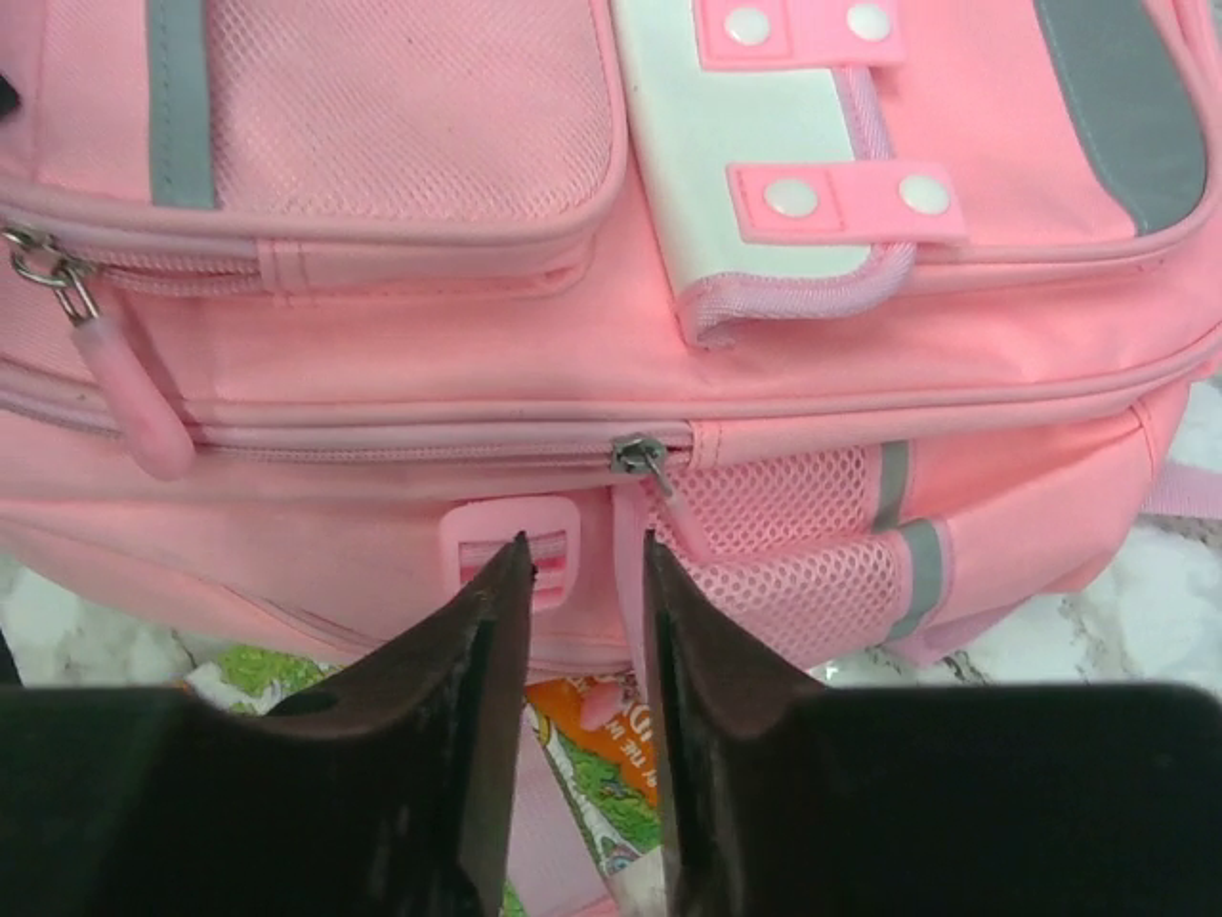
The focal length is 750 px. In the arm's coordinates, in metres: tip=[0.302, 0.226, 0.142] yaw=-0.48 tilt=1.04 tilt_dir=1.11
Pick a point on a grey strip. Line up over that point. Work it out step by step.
Grey strip: at (180, 104)
Going straight down, the gripper lands at: (600, 568)
Offset right in the image ≈ -0.069 m
Offset up in the image ≈ 0.081 m
Image right, in the arm's axes = (cos(yaw), sin(yaw)) = (cos(-0.48), sin(-0.48)) = (0.887, -0.462)
Image up, in the arm's axes = (-sin(yaw), cos(yaw)) = (0.462, 0.887)
Move = offset right × image right + offset up × image up = -0.069 × (0.887, -0.462) + 0.081 × (0.462, 0.887) = (-0.024, 0.104) m
Goal = tip + move = (0.302, 0.226) + (-0.024, 0.104) = (0.278, 0.330) m
Distance to move = √((-0.024)² + 0.104²) = 0.107 m
Lined up to begin with (within 0.02 m)? 0.107 ≥ 0.02, so no
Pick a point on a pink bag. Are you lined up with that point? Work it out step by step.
Pink bag: at (396, 325)
Going straight down, the gripper lands at: (600, 568)
Offset right in the image ≈ -0.039 m
Offset up in the image ≈ 0.049 m
Image right, in the arm's axes = (cos(yaw), sin(yaw)) = (cos(-0.48), sin(-0.48)) = (0.887, -0.462)
Image up, in the arm's axes = (-sin(yaw), cos(yaw)) = (0.462, 0.887)
Move = offset right × image right + offset up × image up = -0.039 × (0.887, -0.462) + 0.049 × (0.462, 0.887) = (-0.012, 0.061) m
Goal = tip + move = (0.302, 0.226) + (-0.012, 0.061) = (0.290, 0.287) m
Distance to move = √((-0.012)² + 0.061²) = 0.062 m
Lined up (within 0.02 m)? 0.062 ≥ 0.02, so no
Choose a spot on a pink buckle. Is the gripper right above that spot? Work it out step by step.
Pink buckle: at (739, 33)
Going straight down, the gripper lands at: (600, 568)
Offset right in the image ≈ 0.041 m
Offset up in the image ≈ 0.141 m
Image right, in the arm's axes = (cos(yaw), sin(yaw)) = (cos(-0.48), sin(-0.48)) = (0.887, -0.462)
Image up, in the arm's axes = (-sin(yaw), cos(yaw)) = (0.462, 0.887)
Move = offset right × image right + offset up × image up = 0.041 × (0.887, -0.462) + 0.141 × (0.462, 0.887) = (0.102, 0.106) m
Goal = tip + move = (0.302, 0.226) + (0.102, 0.106) = (0.404, 0.332) m
Distance to move = √(0.102² + 0.106²) = 0.147 m
Lined up (within 0.02 m)? 0.147 ≥ 0.02, so no
